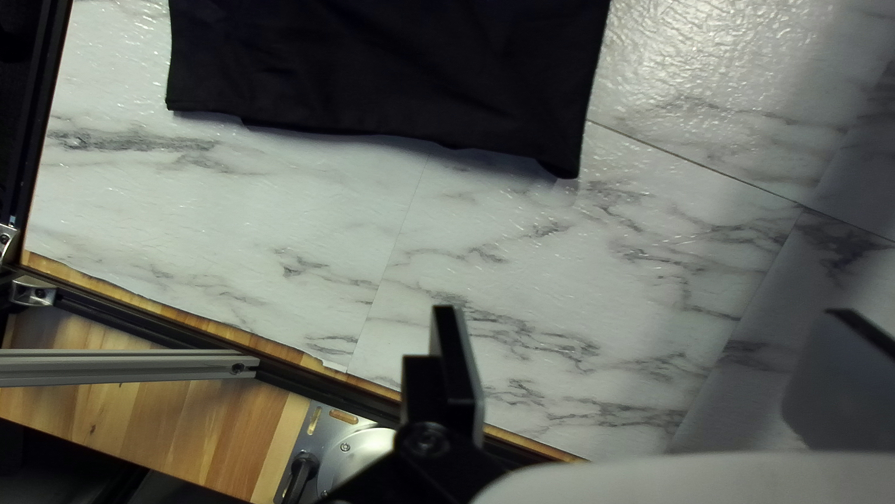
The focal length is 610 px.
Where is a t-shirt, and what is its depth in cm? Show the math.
Location: (390, 68)
Edges: (167, 88), (591, 88)
Span in the image = 591 - 167 = 424 px
Real span ≈ 34.0 cm
Distance from the camera = focal length · real span / span in the image = 610 · 34.0 / 424 = 48.9 cm
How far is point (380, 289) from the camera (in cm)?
54.5
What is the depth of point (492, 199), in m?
0.519
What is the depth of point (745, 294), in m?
0.534
